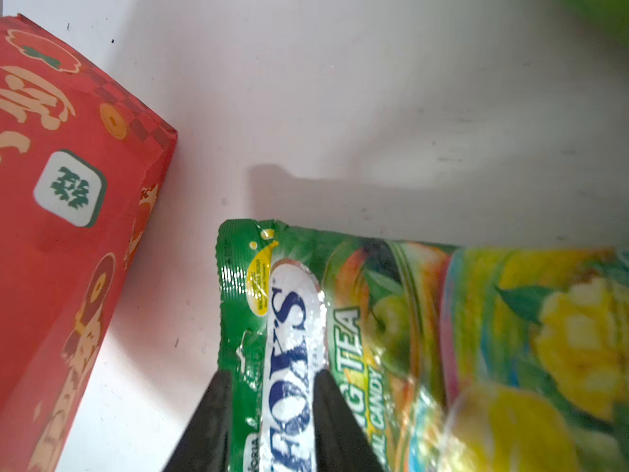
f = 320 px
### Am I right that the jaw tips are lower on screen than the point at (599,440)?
no

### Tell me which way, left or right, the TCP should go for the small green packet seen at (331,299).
right

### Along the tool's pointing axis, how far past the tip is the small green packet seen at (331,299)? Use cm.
approximately 3.2cm

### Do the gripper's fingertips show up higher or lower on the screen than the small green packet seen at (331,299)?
lower

